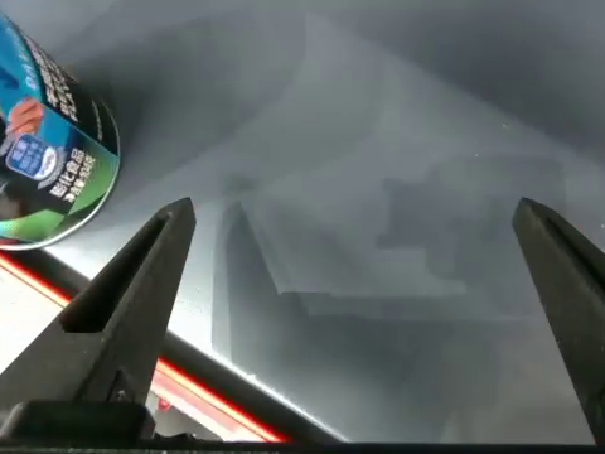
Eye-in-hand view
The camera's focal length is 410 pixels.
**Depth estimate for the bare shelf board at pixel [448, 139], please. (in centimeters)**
Roughly 16.2 centimeters.

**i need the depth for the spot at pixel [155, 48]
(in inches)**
The depth is 6.9 inches.

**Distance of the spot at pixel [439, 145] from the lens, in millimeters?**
Maybe 162 millimeters.

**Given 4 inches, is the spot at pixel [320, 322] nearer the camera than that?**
no

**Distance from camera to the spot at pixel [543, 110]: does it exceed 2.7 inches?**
yes

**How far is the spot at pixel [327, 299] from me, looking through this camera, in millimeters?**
It's about 149 millimeters away.

